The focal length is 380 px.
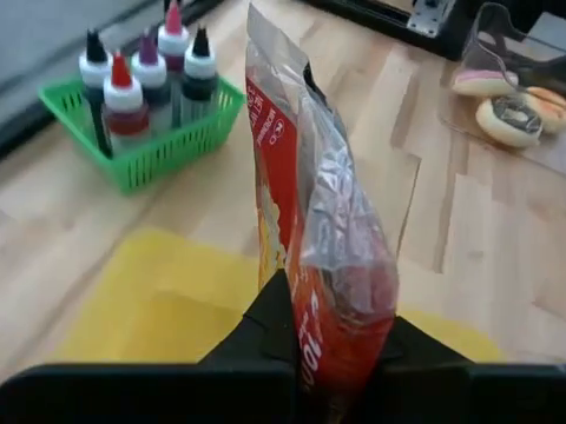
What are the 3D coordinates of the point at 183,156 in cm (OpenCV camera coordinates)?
(-9.5, -5.3, 36.2)

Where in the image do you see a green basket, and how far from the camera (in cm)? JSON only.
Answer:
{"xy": [159, 134], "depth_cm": 32.8}

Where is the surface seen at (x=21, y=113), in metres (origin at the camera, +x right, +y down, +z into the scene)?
(-0.249, -0.094, 0.356)

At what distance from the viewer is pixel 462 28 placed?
0.615 metres

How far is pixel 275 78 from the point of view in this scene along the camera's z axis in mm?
108

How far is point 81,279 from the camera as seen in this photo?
284 millimetres

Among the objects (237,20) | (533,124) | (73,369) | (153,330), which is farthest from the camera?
(237,20)

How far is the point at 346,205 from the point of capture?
0.232ft

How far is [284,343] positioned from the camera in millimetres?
64

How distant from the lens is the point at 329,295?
0.206ft

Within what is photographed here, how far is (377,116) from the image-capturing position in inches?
19.37

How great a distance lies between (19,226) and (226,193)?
17.3cm

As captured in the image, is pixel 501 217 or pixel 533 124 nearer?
pixel 501 217

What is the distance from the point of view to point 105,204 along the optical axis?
0.330 metres

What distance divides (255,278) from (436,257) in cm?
17.8

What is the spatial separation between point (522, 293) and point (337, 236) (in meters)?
0.372

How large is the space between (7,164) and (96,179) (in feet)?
0.254

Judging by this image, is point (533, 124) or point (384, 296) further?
point (533, 124)
